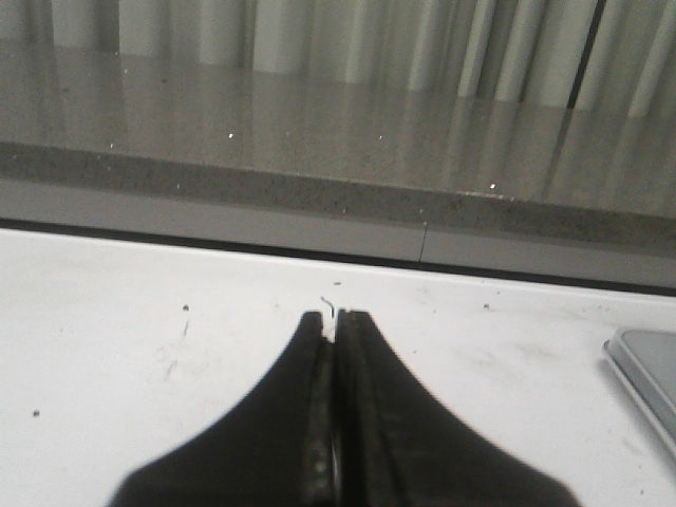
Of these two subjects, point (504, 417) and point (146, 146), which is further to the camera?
point (146, 146)

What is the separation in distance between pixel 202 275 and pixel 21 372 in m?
0.175

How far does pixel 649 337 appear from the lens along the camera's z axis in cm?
41.7

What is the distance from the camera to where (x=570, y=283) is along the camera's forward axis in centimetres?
56.8

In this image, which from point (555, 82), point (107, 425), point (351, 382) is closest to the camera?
point (351, 382)

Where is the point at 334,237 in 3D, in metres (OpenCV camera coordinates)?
(-0.005, 0.007, 0.545)

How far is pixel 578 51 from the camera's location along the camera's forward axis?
1.082 metres

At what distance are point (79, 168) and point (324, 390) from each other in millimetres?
498

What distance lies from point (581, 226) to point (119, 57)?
0.905 meters

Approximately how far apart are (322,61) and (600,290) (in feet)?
2.548

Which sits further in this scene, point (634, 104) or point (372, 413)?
point (634, 104)

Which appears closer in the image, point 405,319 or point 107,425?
point 107,425

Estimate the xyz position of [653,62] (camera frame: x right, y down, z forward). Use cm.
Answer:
(65.2, -34.7, 108.2)

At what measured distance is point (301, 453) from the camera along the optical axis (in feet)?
0.216

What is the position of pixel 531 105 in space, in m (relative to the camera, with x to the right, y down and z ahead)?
(0.408, -0.264, 1.103)

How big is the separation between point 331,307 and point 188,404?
0.163 metres

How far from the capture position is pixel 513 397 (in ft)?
1.280

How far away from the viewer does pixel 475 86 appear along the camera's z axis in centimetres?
112.1

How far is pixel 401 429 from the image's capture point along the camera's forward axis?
72 millimetres

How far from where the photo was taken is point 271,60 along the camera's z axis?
1.091 metres

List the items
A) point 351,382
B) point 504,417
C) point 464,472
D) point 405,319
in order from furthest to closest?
point 405,319 → point 504,417 → point 351,382 → point 464,472

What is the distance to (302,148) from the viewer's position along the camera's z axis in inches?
23.75

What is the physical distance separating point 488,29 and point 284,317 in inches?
34.12
